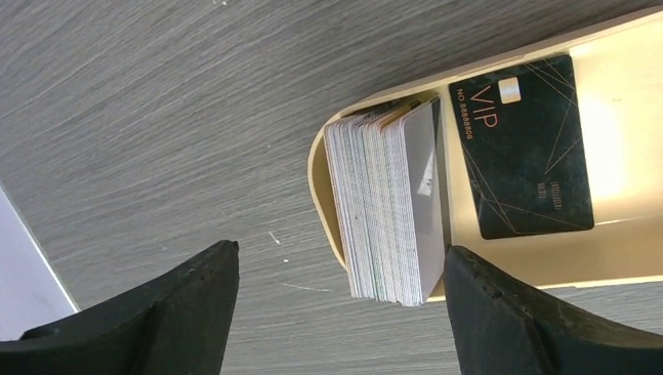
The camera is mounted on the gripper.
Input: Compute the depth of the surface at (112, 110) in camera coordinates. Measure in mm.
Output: 310 mm
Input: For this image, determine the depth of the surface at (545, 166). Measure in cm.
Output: 21.0 cm
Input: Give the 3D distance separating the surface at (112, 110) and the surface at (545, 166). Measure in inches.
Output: 10.9 in
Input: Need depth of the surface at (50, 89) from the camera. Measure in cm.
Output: 32.6 cm
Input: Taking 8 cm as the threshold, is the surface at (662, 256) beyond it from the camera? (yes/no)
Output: yes
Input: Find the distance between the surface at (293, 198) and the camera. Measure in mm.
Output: 279 mm
